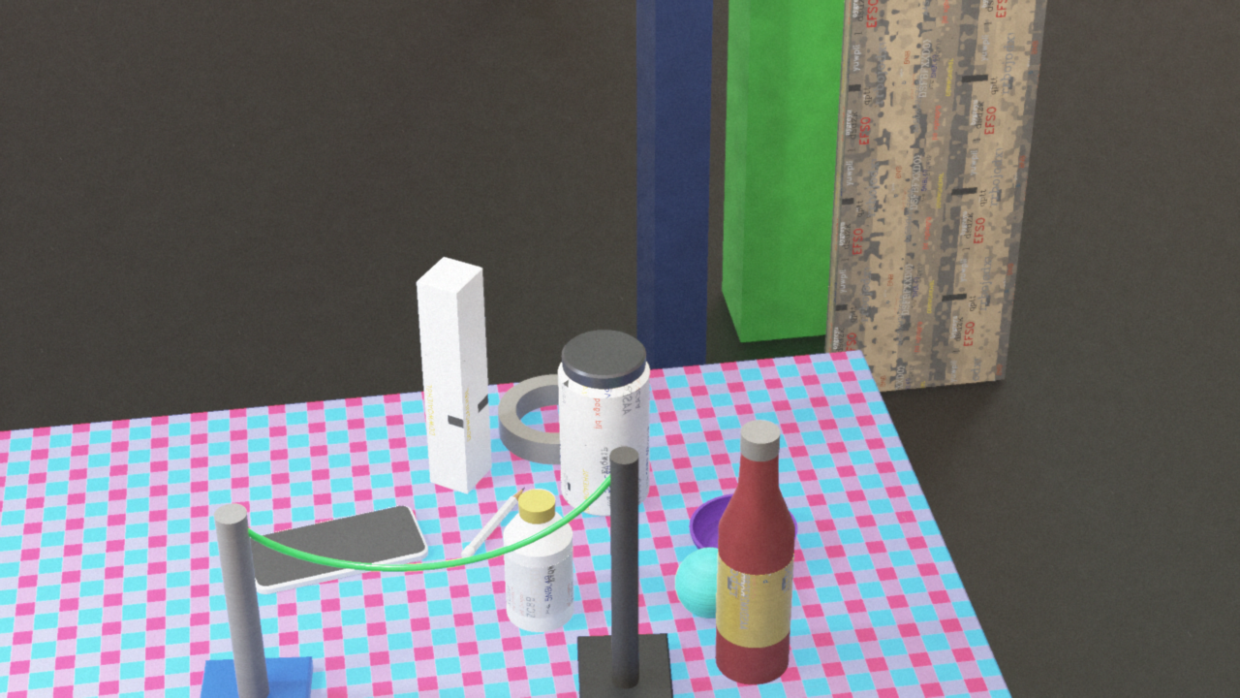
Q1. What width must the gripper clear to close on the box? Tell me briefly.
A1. Approximately 6cm.

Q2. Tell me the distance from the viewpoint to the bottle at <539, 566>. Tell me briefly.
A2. Depth: 182cm.

